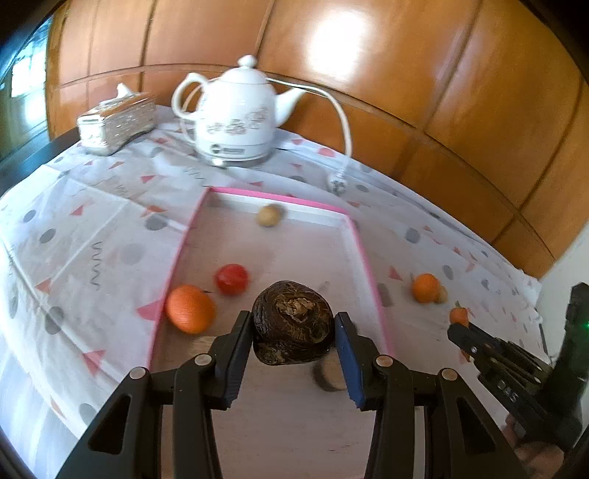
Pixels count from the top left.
> Looking at the picture, what's the actual width of the red tomato, in cm?
2.9 cm
> Does the dark brown round fruit located at <293, 318> stretch wider than 9 cm?
Nope
> ok so the red tomato and the dark brown round fruit located at <293, 318>, which one is further away from the camera in this shot
The red tomato
